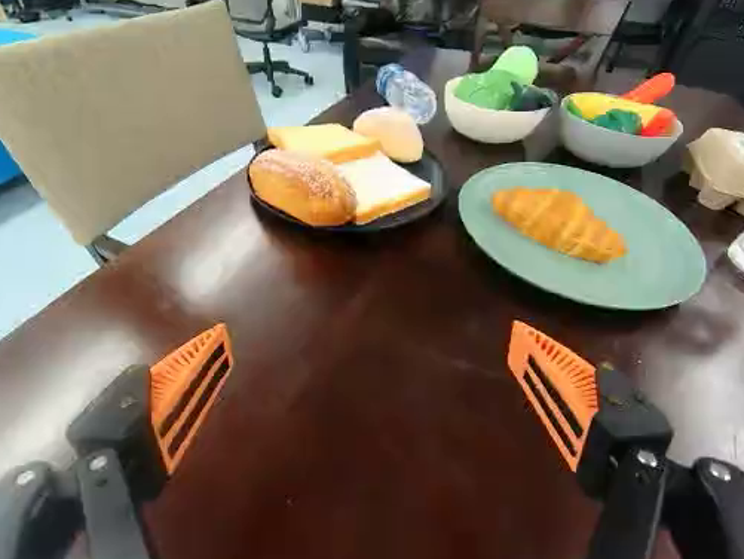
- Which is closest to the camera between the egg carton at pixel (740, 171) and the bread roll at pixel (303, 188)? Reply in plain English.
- Comparing the egg carton at pixel (740, 171) with the bread roll at pixel (303, 188), the nearer to the camera is the bread roll.
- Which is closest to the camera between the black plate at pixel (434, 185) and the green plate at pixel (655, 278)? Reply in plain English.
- Comparing the black plate at pixel (434, 185) with the green plate at pixel (655, 278), the nearer to the camera is the green plate.
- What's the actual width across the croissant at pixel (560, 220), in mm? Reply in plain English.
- The true width of the croissant at pixel (560, 220) is 64 millimetres.
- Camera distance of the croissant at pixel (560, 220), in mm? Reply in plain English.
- Seen from the camera, the croissant at pixel (560, 220) lies at a depth of 372 millimetres.
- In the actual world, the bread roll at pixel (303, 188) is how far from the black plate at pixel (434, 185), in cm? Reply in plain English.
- Between the bread roll at pixel (303, 188) and the black plate at pixel (434, 185), the distance is 19.0 centimetres.
